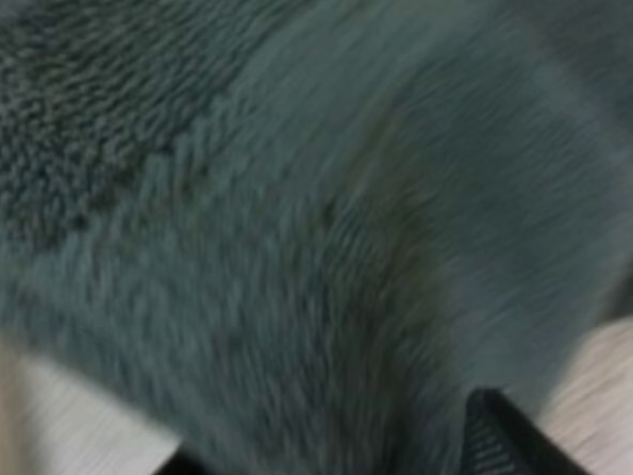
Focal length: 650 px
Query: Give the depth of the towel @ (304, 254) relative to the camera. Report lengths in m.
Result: Approx. 0.113 metres.
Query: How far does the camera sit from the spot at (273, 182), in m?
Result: Approx. 0.112 metres.
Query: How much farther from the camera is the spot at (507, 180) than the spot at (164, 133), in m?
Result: Approx. 0.023 metres.
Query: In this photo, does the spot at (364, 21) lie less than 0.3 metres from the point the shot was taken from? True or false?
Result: True.
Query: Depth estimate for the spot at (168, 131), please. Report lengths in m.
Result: Approx. 0.109 metres.
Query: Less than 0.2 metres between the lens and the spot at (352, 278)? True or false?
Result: True.
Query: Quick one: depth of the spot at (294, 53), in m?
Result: Approx. 0.114 metres.
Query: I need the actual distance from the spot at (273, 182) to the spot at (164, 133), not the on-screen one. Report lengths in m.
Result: Approx. 0.020 metres.
